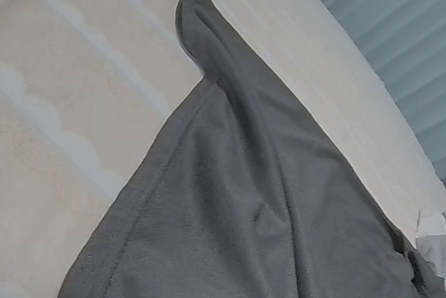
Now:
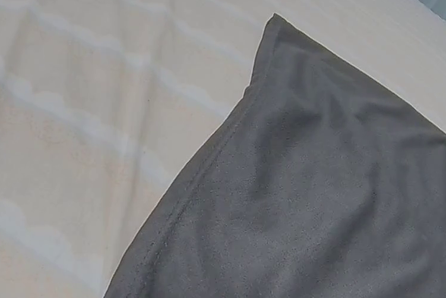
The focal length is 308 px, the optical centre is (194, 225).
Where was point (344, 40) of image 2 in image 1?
[264, 40]
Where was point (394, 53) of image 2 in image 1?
[314, 74]
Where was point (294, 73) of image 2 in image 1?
[188, 34]
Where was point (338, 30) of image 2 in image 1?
[263, 31]
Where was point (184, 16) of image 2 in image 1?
out of view
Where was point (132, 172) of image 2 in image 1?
out of view
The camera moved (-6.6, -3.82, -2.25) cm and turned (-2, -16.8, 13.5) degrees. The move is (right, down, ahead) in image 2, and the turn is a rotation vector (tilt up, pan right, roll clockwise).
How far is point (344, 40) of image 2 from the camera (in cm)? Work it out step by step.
Same point in image 1: (264, 40)
Lens distortion: too large to triangulate
Depth ≈ 34.5 cm
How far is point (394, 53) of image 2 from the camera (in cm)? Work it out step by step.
Same point in image 1: (314, 74)
Lens distortion: too large to triangulate
Depth ≈ 39.3 cm
